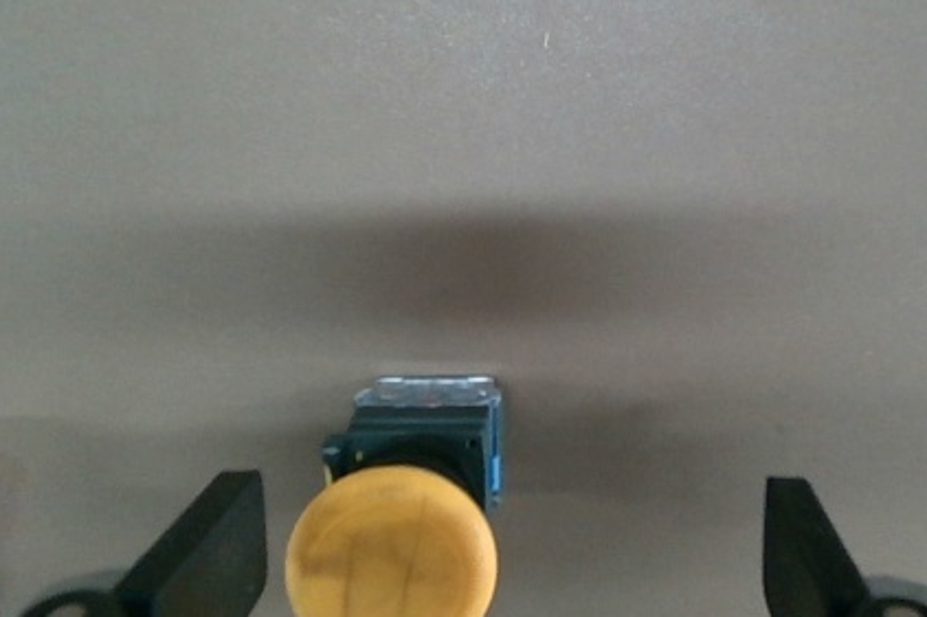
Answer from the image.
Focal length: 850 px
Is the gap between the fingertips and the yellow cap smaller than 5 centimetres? yes
